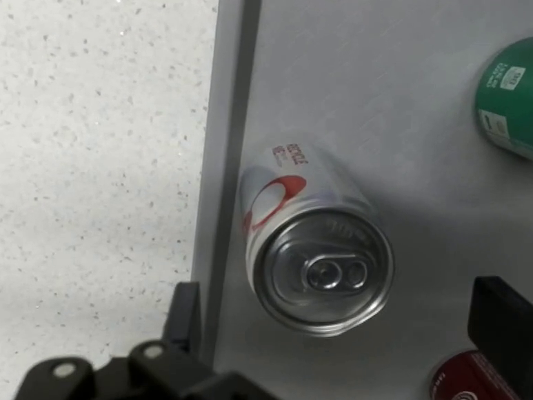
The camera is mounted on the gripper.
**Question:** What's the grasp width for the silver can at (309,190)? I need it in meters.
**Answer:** 0.051 meters

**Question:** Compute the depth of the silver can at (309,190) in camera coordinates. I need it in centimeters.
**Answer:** 18.7 centimeters

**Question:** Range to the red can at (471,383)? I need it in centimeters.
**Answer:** 30.5 centimeters

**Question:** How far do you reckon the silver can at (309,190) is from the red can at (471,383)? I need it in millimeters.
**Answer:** 195 millimeters

